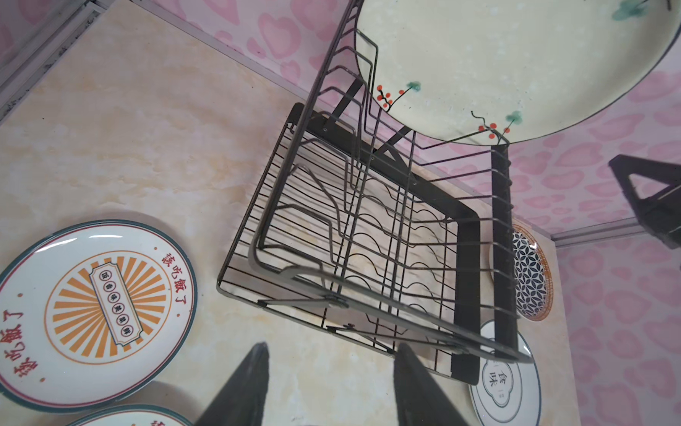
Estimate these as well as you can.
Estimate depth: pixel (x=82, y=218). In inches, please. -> Approximately 11.4 inches
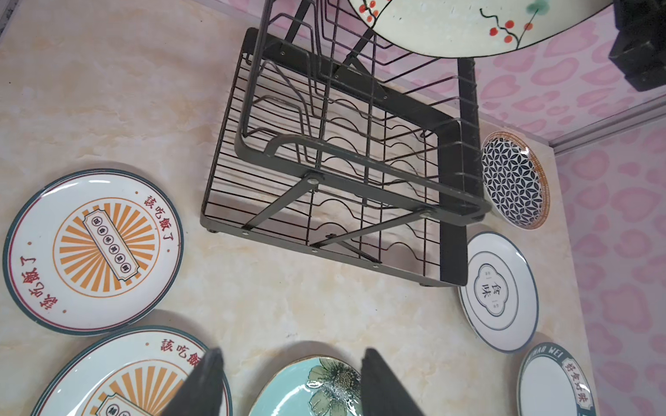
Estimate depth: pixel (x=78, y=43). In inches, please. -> Approximately 13.7 inches
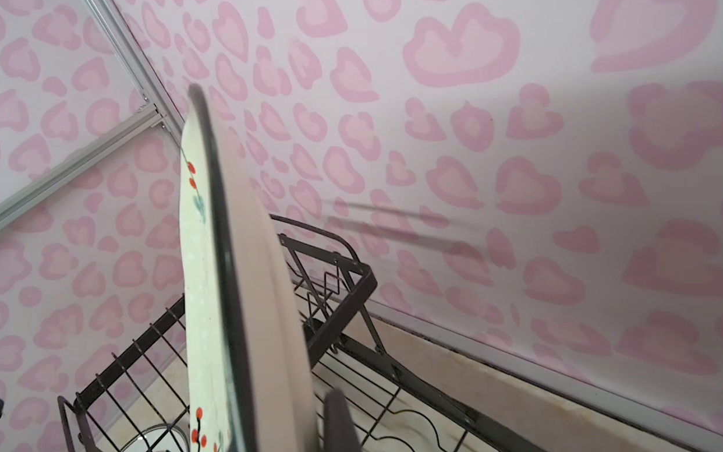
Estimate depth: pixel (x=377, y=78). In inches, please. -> Approximately 16.2 inches
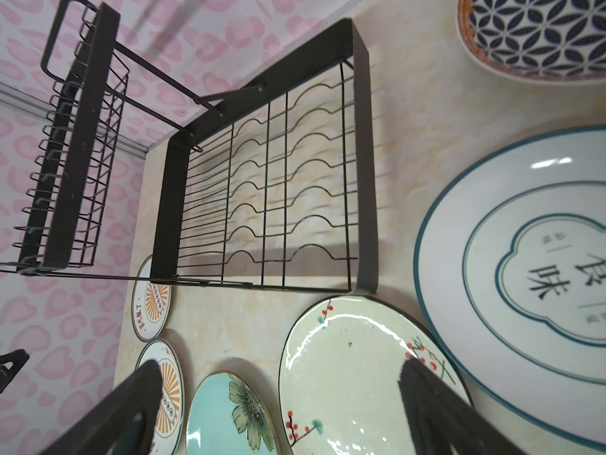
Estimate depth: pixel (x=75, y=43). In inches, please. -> Approximately 17.6 inches
